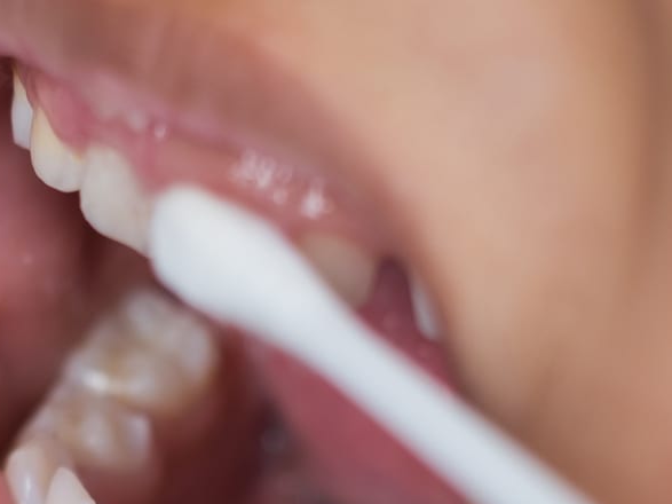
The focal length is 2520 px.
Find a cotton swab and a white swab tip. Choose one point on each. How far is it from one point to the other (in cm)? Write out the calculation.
Cotton swab: at (402, 400), depth ≈ 17.0 cm
White swab tip: at (232, 262), depth ≈ 17.9 cm
Difference in the image plane ≈ 1.5 cm
Depth difference = 17.9 - 17.0 = 0.9 cm
Distance = √(difference in the image plane² + depth difference²) = √(1.5² + 0.9²) = 1.7 cm
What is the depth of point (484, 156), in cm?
19.3
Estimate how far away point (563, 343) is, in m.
0.19
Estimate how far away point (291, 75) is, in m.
0.20
